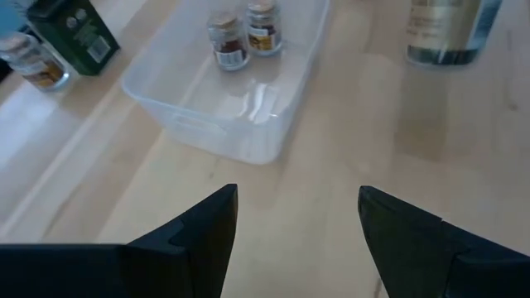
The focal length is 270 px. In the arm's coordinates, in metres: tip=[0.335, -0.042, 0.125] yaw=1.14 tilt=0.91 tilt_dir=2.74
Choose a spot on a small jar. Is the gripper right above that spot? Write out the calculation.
Small jar: at (225, 25)
Spot straight below the gripper: (287, 258)
Gap right in the picture ~ -0.055 m
Gap up in the picture ~ 0.213 m
Picture right, in the arm's axes = (cos(yaw), sin(yaw)) = (cos(1.14), sin(1.14)) = (0.418, 0.909)
Picture up, in the arm's axes = (-sin(yaw), cos(yaw)) = (-0.909, 0.418)
Move = gap right * picture right + gap up * picture up = -0.055 * (0.418, 0.909) + 0.213 * (-0.909, 0.418) = (-0.217, 0.039) m
New position = tip + move = (0.335, -0.042) + (-0.217, 0.039) = (0.118, -0.003) m
Length of the move = sqrt((-0.217)**2 + 0.039**2) = 0.220 m
Lined up (within 0.02 m)? 0.220 >= 0.02, so no
